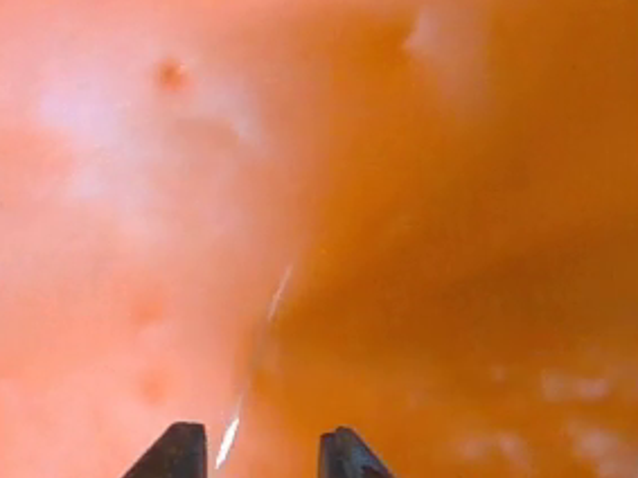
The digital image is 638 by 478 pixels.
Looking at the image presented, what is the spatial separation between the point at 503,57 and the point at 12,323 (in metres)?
0.09

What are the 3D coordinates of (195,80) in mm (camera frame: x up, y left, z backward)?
(25, 20, -156)

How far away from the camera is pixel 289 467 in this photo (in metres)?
0.17

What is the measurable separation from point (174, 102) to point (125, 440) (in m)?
0.06

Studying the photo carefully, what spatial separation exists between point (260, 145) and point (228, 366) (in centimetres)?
3.8

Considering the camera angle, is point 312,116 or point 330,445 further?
point 312,116

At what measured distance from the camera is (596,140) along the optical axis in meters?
0.15

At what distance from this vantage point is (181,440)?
13.2 centimetres

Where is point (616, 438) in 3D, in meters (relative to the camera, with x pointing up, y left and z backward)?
(-0.033, -0.049, -0.162)

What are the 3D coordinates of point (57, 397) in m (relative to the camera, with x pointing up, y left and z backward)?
(-0.028, 0.046, -0.168)

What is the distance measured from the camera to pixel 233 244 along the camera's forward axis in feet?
0.53

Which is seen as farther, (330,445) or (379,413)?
(379,413)

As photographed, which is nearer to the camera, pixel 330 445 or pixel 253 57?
pixel 330 445

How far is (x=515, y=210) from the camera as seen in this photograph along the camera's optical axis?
15.7 cm

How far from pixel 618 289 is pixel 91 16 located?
9.4cm

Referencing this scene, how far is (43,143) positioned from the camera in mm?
159

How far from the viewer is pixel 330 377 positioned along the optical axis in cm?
16.6

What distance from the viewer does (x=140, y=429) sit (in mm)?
169

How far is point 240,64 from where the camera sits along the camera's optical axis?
6.12 inches

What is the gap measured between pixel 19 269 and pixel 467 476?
0.277 feet
